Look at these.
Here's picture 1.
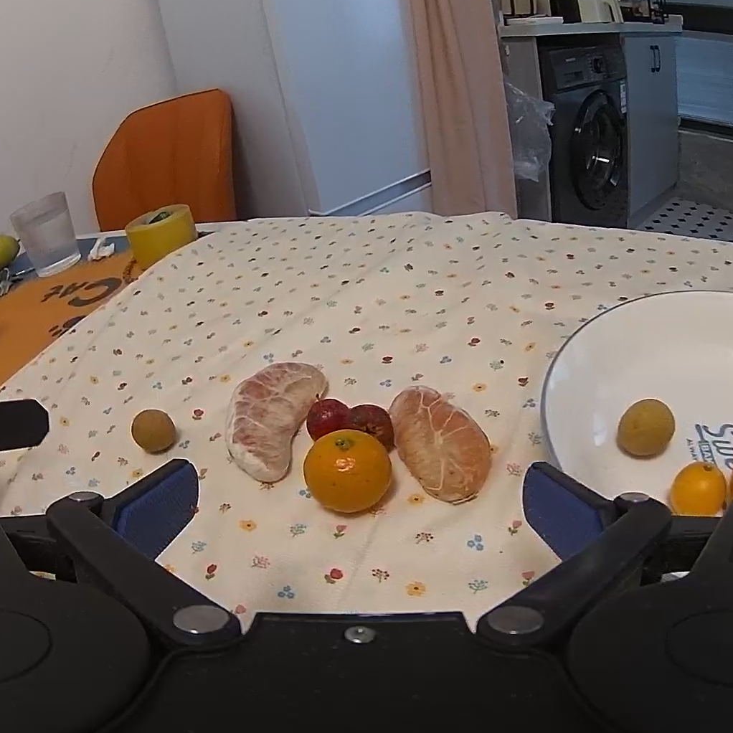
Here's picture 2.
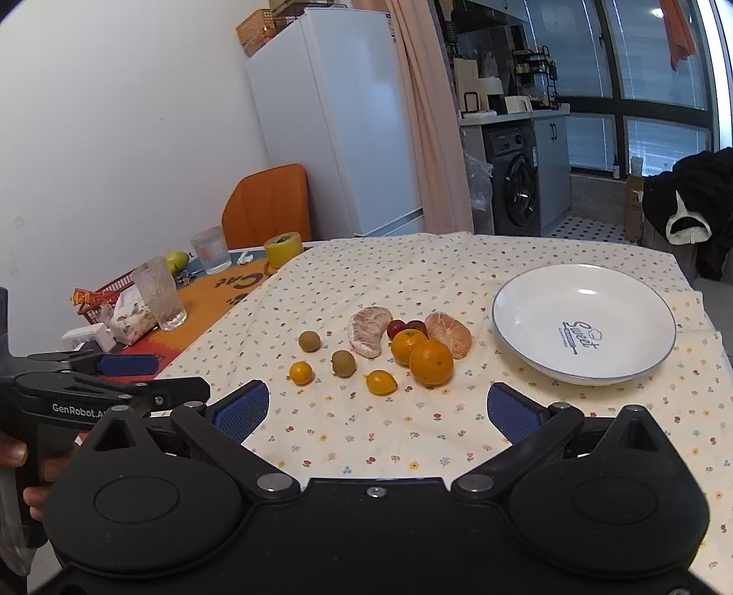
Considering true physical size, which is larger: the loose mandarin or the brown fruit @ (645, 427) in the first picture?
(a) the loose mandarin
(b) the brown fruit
a
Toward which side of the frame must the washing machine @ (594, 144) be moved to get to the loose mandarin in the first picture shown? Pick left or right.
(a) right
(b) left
b
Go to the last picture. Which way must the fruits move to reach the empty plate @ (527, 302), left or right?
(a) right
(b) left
a
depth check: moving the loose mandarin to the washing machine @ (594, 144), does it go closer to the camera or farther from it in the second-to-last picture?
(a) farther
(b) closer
a
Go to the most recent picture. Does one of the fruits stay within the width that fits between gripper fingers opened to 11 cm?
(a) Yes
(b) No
a
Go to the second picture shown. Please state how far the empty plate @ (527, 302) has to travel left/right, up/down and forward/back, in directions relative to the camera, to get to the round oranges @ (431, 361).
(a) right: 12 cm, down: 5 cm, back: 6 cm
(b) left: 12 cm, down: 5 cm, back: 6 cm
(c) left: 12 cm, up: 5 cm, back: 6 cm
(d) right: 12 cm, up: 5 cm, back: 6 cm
b
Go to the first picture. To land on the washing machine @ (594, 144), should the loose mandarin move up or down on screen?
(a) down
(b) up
b
